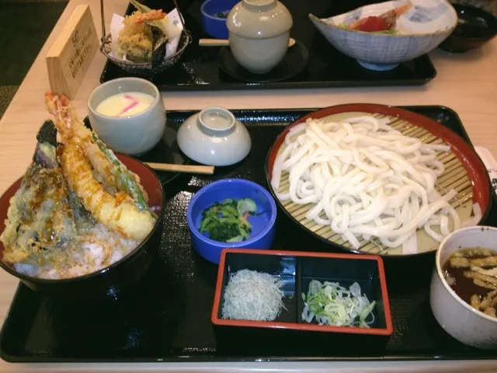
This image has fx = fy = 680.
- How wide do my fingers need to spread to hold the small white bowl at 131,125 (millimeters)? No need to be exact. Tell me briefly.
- 88 millimetres
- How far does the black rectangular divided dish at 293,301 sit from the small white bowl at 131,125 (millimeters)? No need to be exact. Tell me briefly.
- Roughly 252 millimetres.
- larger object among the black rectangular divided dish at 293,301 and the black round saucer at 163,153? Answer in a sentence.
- The black rectangular divided dish is the bigger object.
